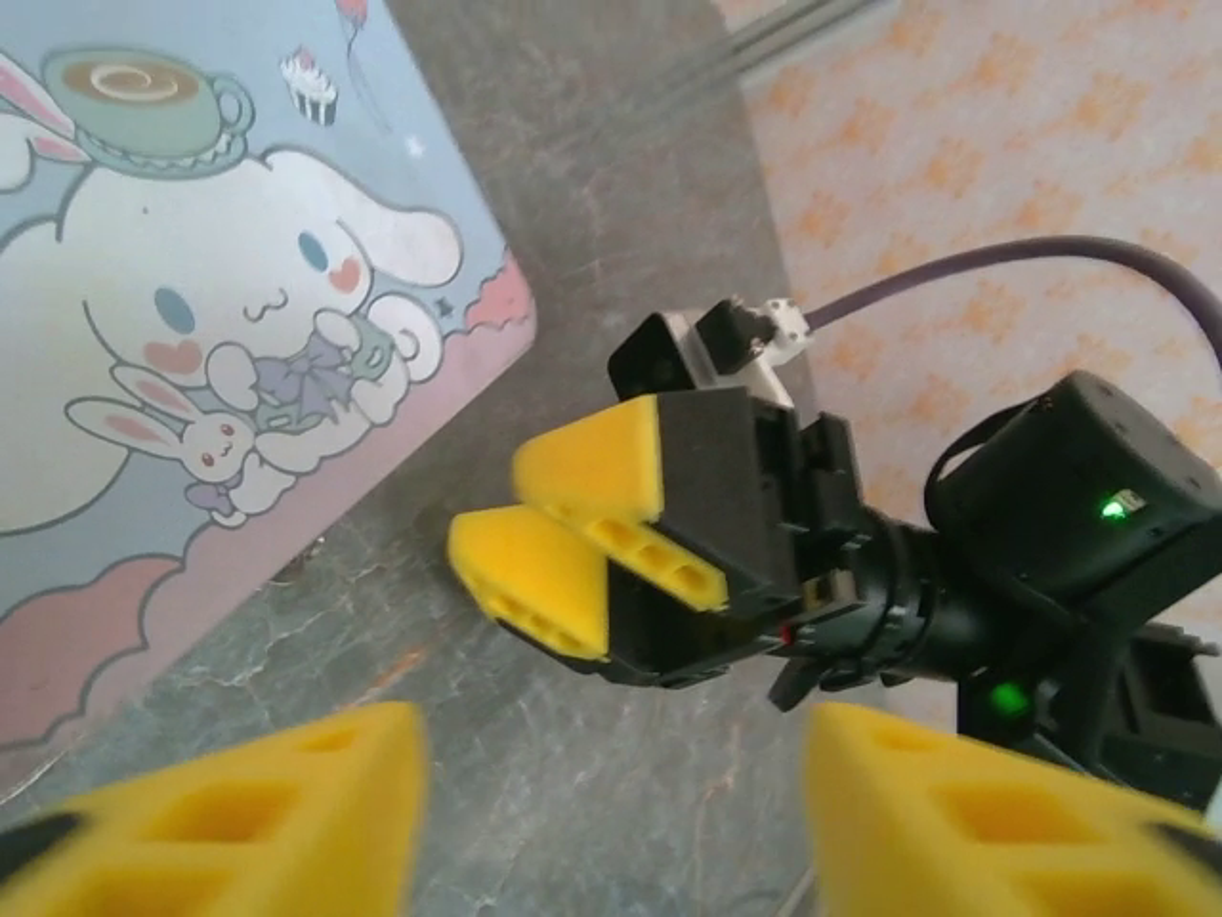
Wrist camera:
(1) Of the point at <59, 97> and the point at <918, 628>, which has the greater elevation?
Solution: The point at <918, 628>.
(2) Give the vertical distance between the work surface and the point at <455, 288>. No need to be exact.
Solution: Roughly 0.07 metres.
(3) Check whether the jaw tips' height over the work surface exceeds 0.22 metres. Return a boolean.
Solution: False.
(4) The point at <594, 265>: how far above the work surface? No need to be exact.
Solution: Roughly 0.00 metres.
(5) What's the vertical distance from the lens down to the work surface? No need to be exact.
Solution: Roughly 0.19 metres.
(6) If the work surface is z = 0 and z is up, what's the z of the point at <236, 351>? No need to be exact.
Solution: Roughly 0.07 metres.
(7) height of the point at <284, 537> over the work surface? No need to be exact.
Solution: Roughly 0.07 metres.
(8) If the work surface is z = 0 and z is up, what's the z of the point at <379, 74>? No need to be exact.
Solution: Roughly 0.08 metres.
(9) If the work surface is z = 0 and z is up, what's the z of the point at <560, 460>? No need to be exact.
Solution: Roughly 0.09 metres.
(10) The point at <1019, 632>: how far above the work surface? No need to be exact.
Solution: Roughly 0.16 metres.
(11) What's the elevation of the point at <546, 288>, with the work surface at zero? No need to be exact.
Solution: Roughly 0.00 metres.
